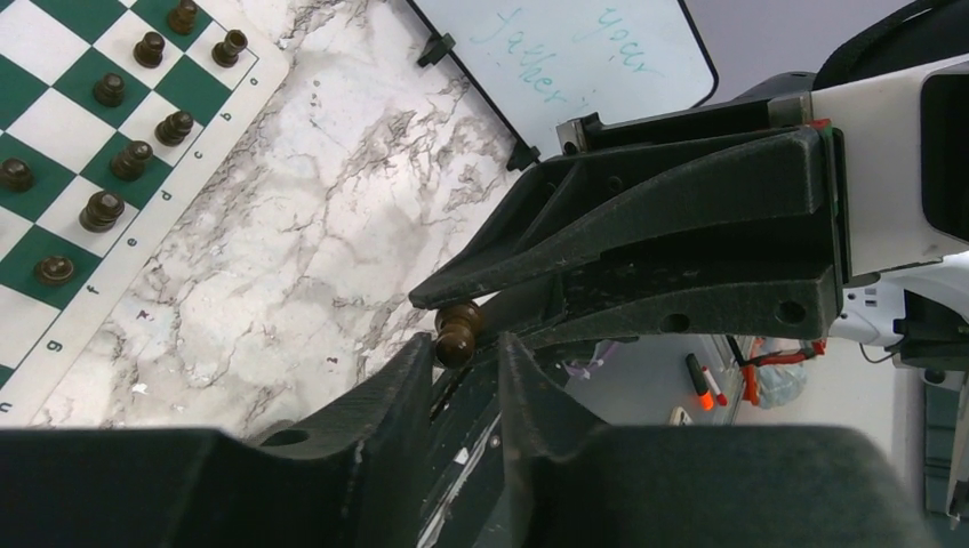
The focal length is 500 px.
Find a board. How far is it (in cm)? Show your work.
Position in the image: (567, 59)
Edge pixels: (471, 79), (715, 79)
Size in the image = 715 - 471 = 244 px
Real size ≈ 26.5 cm
Depth = focal length * real size / size in the image = 500 * 26.5 / 244 = 54.3 cm
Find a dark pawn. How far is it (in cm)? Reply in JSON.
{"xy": [173, 128], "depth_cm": 30.8}
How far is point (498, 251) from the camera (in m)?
0.168
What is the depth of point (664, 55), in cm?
51.3
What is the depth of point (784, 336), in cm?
15.0
